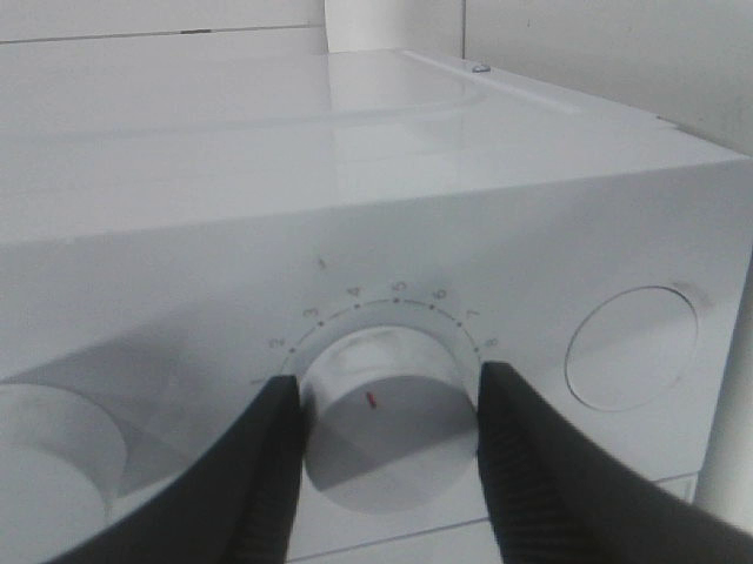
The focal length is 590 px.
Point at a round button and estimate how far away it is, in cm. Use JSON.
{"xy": [631, 349], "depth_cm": 14.4}
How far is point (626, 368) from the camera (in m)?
0.146
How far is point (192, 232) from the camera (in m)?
0.112
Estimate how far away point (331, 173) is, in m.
0.134
